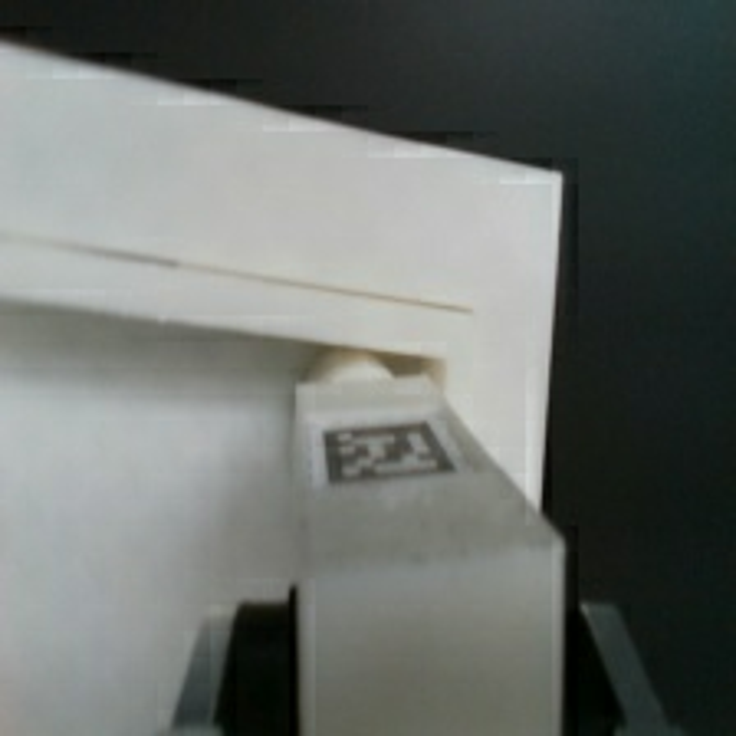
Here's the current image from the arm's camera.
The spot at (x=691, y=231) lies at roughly 0.158 meters from the camera.
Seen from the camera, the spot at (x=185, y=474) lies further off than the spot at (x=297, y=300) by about 0.025 meters.
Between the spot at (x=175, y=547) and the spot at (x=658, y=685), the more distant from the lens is the spot at (x=658, y=685).
